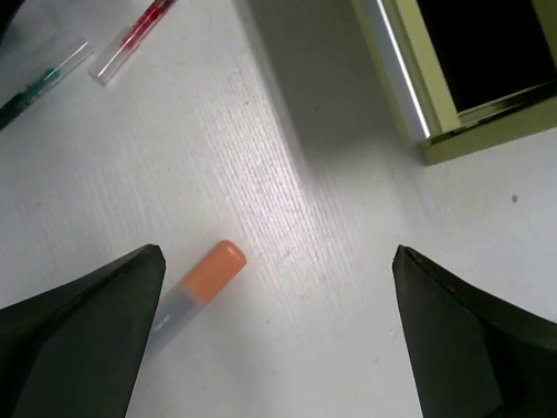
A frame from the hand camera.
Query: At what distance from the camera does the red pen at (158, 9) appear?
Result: 31.3 centimeters.
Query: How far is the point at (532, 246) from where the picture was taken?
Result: 36.0 centimeters.
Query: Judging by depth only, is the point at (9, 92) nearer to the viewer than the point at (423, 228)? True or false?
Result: True.
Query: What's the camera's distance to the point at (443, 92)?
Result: 19.9 centimeters.
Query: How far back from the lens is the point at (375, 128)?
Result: 34.1 centimeters.
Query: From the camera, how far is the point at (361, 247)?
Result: 33.3 centimeters.
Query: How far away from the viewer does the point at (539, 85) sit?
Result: 21.7 centimeters.
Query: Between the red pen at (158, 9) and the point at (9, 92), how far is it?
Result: 11.6 centimeters.
